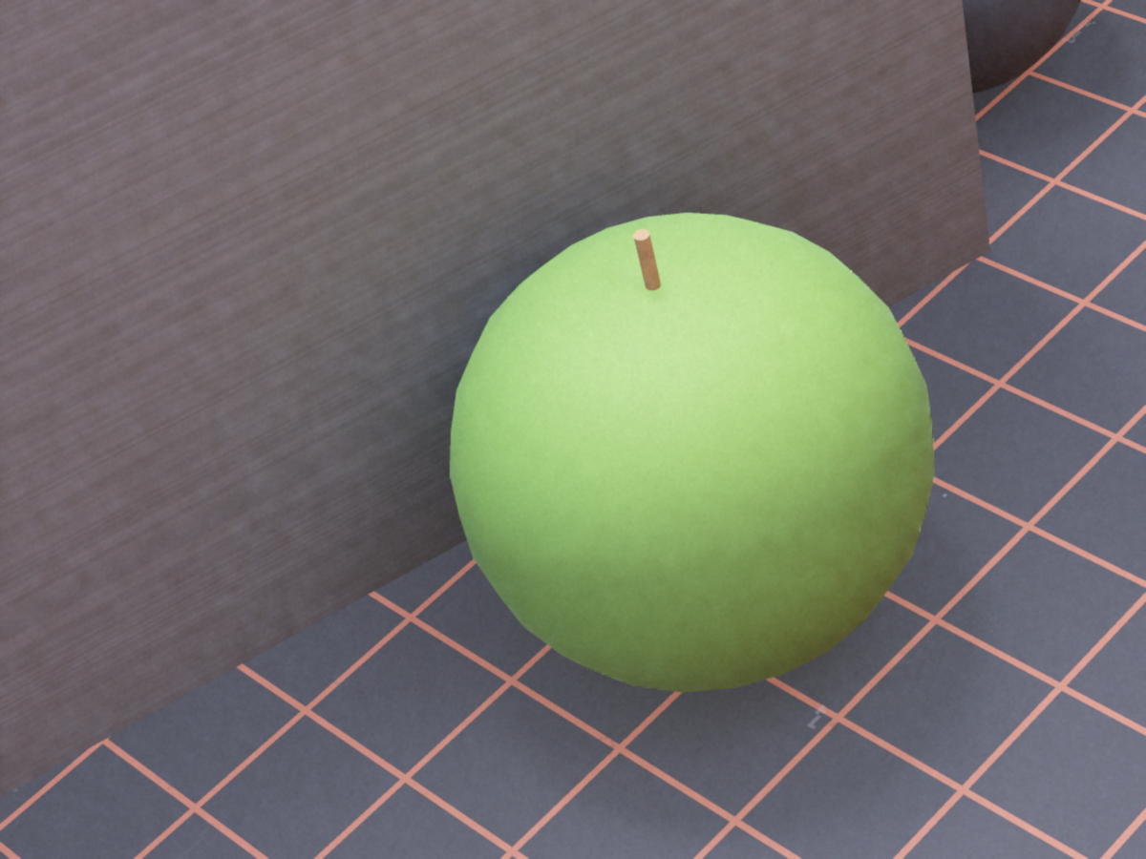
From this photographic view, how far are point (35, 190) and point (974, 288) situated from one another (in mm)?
188

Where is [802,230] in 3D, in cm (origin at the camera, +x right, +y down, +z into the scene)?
(4.1, -3.6, 47.8)

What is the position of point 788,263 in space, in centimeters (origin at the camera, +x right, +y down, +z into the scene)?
(3.3, -2.6, 41.2)

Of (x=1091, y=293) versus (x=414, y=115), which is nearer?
(x=414, y=115)

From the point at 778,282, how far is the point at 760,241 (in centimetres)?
1.1

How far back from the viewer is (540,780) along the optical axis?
17.13 inches

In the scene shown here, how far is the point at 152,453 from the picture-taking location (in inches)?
16.98

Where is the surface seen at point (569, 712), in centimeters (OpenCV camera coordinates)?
(-0.1, 4.7, 44.4)

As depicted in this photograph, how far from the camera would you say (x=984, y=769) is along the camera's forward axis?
1.375 feet

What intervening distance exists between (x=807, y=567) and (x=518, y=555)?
4.5cm

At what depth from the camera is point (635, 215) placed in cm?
45.6

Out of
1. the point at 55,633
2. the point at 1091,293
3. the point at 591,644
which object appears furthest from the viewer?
the point at 1091,293

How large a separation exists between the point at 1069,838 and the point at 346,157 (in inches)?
6.05

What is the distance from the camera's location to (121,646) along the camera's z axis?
451 mm

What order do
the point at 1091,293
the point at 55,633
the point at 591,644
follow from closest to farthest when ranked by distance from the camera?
1. the point at 591,644
2. the point at 55,633
3. the point at 1091,293

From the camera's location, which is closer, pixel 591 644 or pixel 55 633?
pixel 591 644

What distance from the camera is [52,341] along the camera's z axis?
0.41 m

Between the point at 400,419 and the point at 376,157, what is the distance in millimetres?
53

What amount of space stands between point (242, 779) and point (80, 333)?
85mm

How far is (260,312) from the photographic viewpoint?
427mm

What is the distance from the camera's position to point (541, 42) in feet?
1.40

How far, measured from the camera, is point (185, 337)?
42.2 cm
